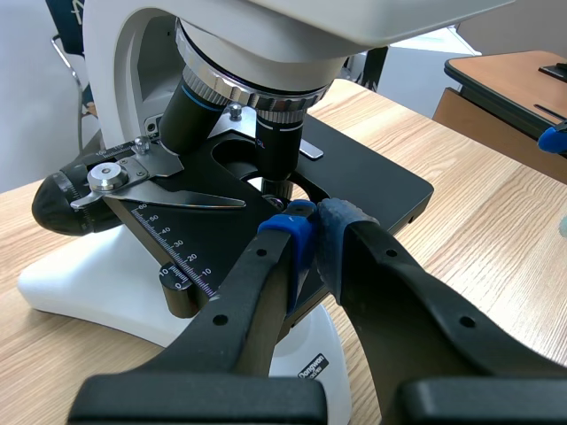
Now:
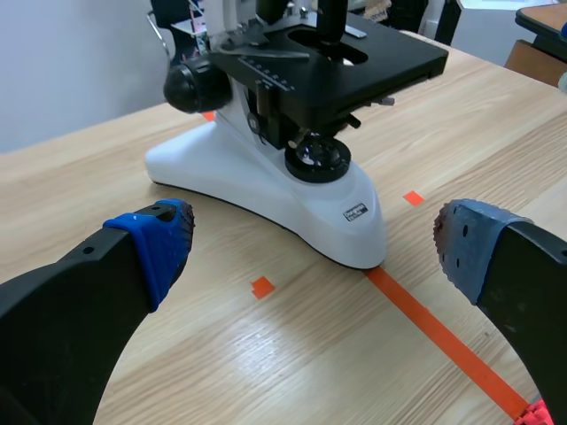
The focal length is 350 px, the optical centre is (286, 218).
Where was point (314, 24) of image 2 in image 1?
[251, 133]
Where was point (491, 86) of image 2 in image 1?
[435, 148]
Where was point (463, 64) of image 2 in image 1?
[405, 121]
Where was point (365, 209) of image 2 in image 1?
[325, 362]
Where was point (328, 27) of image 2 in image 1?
[270, 165]
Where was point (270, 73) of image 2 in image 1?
[184, 247]
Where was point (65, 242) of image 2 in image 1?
out of view
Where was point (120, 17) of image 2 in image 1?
[17, 39]
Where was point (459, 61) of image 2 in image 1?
[400, 118]
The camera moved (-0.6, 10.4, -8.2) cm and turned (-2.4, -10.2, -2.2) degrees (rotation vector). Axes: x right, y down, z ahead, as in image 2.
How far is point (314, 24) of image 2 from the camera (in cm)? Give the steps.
In image 1: (251, 133)
Lens distortion: small
Without the rotation = (251, 133) rotated by (2.4, 10.2, 2.2) degrees = (317, 117)
Disparity in y = 117 - 24 = 93 px
Pixels from centre = 117 - 218 = -101 px
Depth = (focal length × move down - pixels from centre × move ahead) / disparity = (350 × 10.4 - (-101) × (-8.2)) / 93 = (3640 - 828.2) / 93 = 2811.8 / 93 = 30.2 cm
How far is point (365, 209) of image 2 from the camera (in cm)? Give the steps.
In image 1: (325, 362)
Lens distortion: small
Without the rotation = (325, 362) rotated by (2.4, 10.2, 2.2) degrees = (383, 352)
Disparity in y = 352 - 209 = 143 px
Pixels from centre = 352 - 218 = 134 px
Depth = (focal length × move down - pixels from centre × move ahead) / disparity = (350 × 10.4 - 134 × (-8.2)) / 143 = (3640 - (-1098.8)) / 143 = 4738.8 / 143 = 33.1 cm
